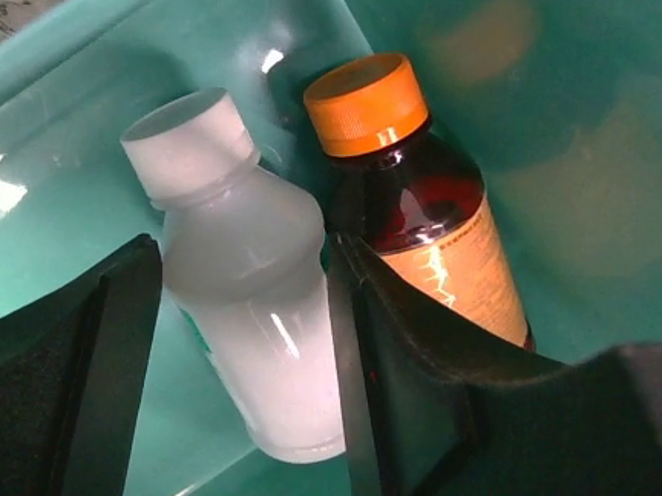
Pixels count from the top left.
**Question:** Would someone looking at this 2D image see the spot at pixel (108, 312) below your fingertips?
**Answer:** yes

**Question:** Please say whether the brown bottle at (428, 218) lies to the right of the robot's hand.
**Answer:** yes

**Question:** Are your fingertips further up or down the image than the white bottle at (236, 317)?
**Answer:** up

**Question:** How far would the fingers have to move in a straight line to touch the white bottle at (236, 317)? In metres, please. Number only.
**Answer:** 0.018

